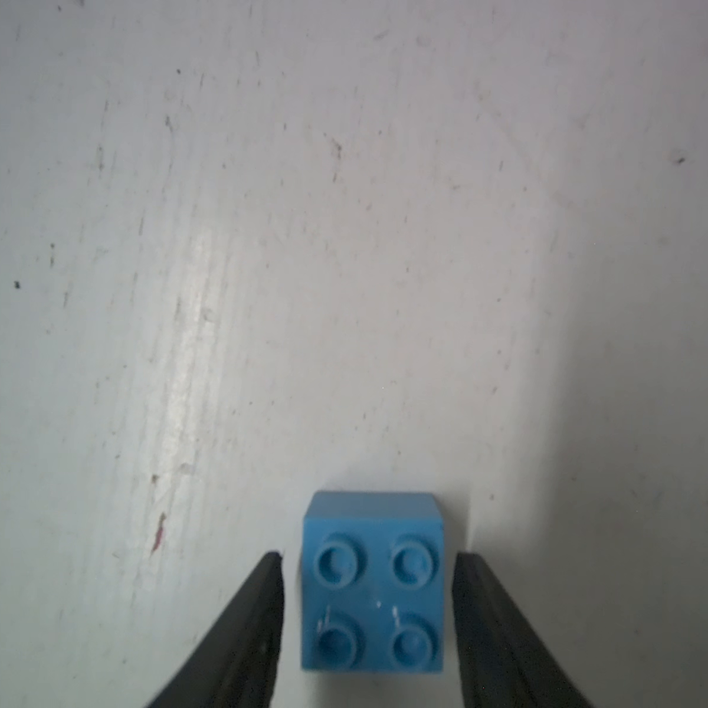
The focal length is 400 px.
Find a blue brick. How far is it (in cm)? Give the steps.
Location: (373, 534)
Edges: (301, 581), (442, 582)
Size in pixels = sqrt((442 - 301)^2 + (582 - 581)^2) = 141 px
Actual size: about 3.1 cm
Depth = focal length * actual size / size in pixels = 400 * 3.1 / 141 = 8.8 cm
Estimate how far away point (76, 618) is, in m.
0.109
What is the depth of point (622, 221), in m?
0.113
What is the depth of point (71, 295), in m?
0.112
